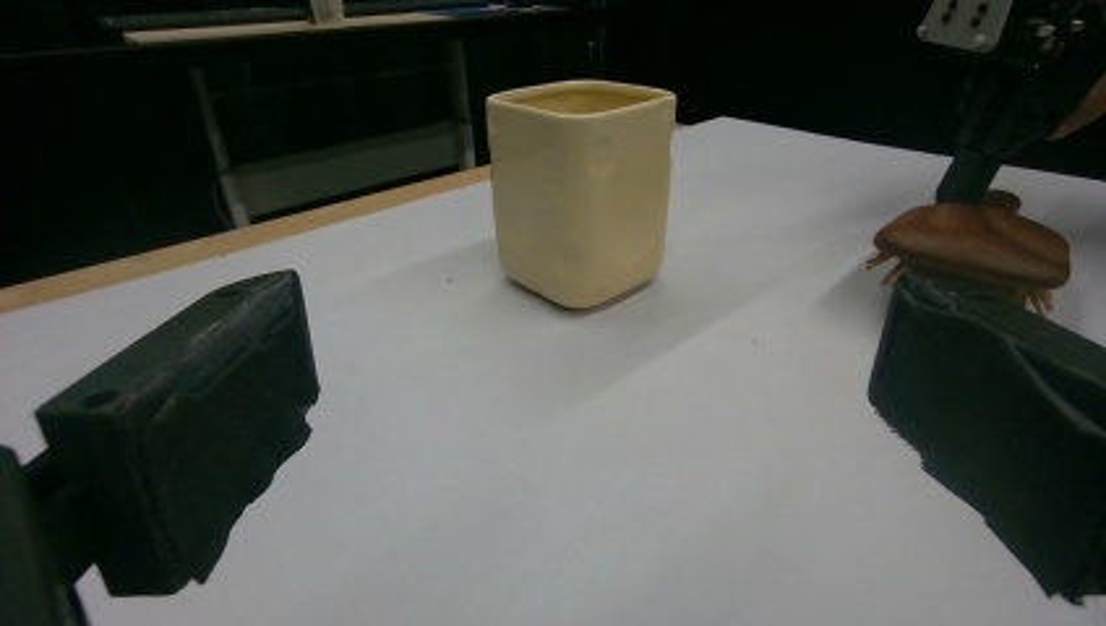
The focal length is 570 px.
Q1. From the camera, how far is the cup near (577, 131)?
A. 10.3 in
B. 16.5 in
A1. A

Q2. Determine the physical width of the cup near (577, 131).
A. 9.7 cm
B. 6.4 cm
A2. A

